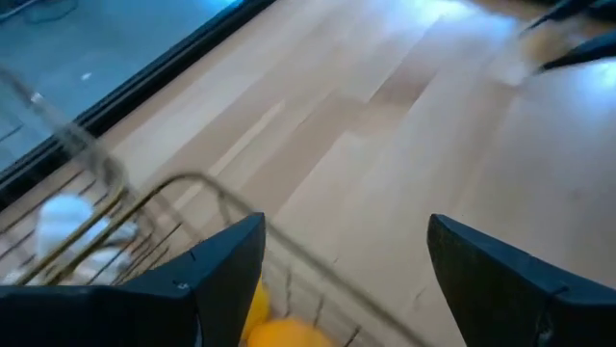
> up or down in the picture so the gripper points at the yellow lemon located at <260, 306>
Down
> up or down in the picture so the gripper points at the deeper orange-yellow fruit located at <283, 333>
Down
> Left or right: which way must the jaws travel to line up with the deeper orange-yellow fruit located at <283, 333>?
Left
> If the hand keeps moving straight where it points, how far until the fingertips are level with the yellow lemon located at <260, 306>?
About 0.088 meters
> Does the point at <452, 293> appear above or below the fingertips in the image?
Below
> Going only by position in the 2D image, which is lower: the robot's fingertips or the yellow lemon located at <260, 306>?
The yellow lemon located at <260, 306>
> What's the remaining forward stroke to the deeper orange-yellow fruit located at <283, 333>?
About 0.063 meters
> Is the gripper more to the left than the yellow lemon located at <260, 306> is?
No
